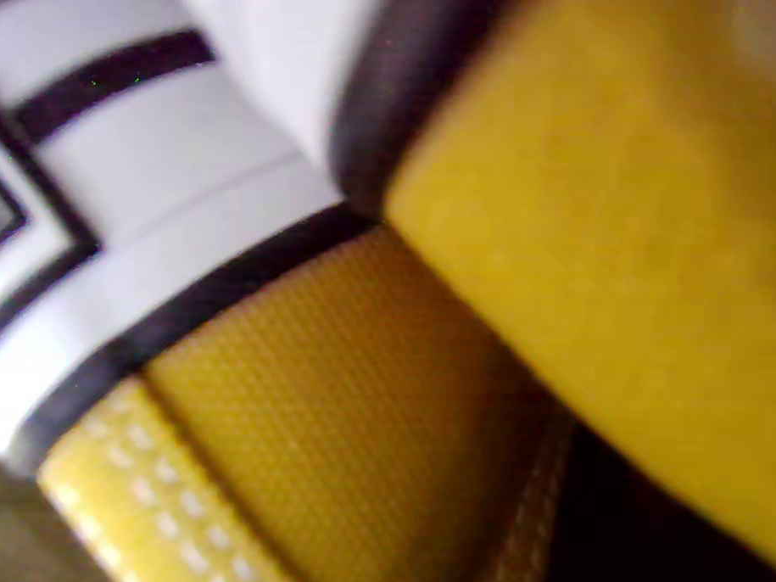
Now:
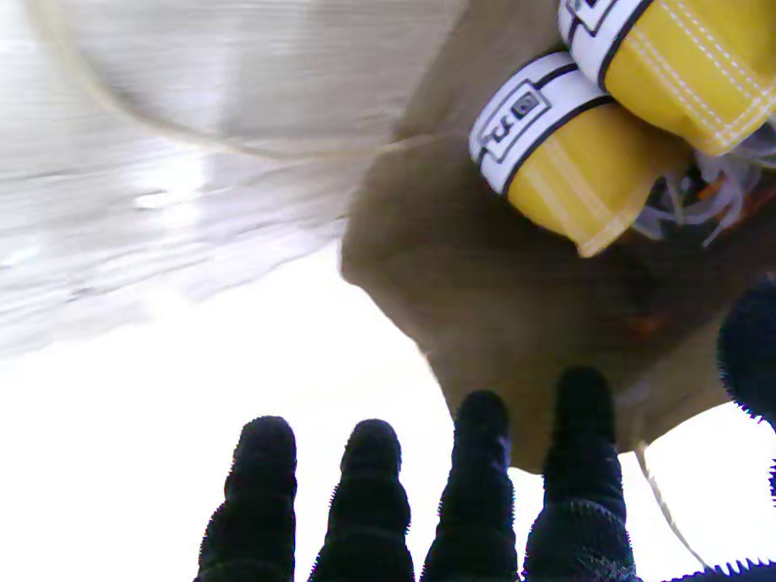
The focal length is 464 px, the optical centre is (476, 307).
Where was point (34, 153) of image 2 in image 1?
out of view
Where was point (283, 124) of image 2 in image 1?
out of view
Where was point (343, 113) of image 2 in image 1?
out of view
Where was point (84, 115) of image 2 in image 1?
out of view
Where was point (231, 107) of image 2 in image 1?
out of view
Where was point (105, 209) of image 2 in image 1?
out of view
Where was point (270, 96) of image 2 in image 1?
out of view
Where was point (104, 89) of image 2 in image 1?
out of view
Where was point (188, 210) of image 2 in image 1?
out of view
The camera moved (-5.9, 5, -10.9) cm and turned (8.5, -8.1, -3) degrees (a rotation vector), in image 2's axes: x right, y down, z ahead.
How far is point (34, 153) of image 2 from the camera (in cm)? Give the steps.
In image 1: out of view, so can't triangulate
Depth by eye ≈ 9.3 cm
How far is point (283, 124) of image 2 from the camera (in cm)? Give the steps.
In image 1: out of view, so can't triangulate
Depth by eye ≈ 12.9 cm
